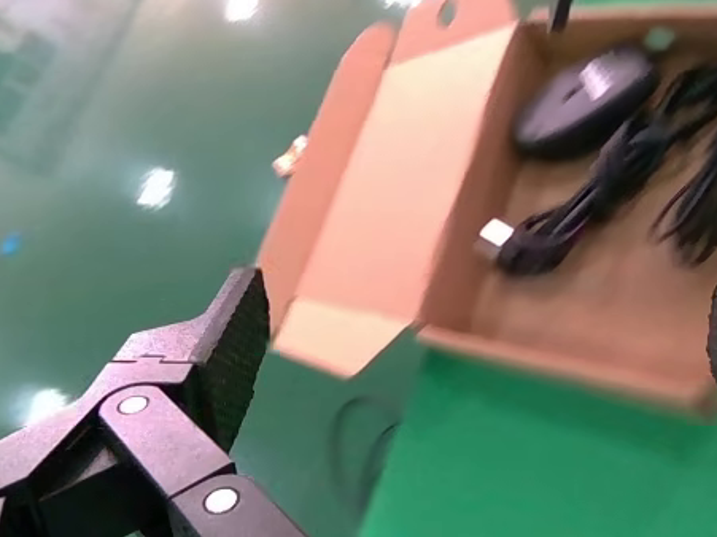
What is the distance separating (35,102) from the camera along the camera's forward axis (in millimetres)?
2699

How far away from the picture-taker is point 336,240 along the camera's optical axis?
56.0 cm

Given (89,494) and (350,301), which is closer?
(89,494)

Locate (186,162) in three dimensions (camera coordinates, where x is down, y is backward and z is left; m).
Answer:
(-0.301, -2.030, 0.477)

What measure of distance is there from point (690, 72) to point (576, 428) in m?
0.239

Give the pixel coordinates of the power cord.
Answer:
(708, 186)

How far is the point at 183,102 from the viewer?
7.079 feet

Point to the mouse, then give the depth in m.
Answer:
[581, 99], 0.443 m

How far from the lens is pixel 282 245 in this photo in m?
0.595

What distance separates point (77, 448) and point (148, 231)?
197.6 cm

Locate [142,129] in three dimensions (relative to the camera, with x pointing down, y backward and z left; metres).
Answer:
(-0.431, -2.225, 0.657)

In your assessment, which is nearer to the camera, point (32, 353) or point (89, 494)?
point (89, 494)

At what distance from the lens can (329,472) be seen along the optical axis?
133.5cm

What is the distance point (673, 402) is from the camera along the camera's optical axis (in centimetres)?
33.5

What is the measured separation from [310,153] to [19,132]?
2.414m

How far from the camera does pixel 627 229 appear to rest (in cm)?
42.3

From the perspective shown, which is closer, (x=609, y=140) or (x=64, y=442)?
(x=64, y=442)

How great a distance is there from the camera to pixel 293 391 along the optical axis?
1.459 meters

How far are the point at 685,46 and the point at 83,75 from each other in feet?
8.220
